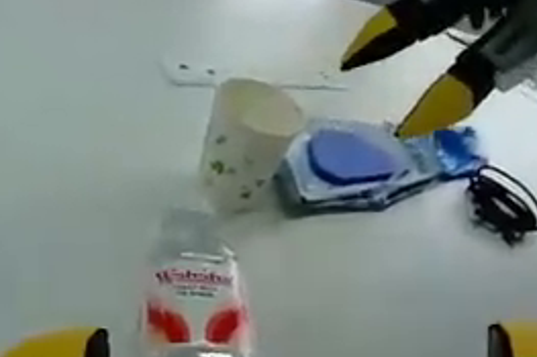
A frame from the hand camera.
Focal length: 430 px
More than 130 mm wide: is that true of the paper cup at x=256, y=121?

no

Need the paper cup at x=256, y=121's length. Give it in mm. Reply in plain English.

It's 102 mm long.

Depth of the paper cup at x=256, y=121 from the viewer in mm? Reply in plain English.

Approximately 286 mm.

